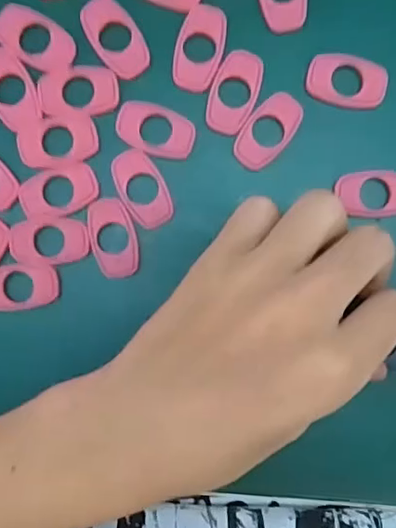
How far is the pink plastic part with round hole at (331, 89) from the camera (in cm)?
22.7
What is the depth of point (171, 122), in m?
0.223
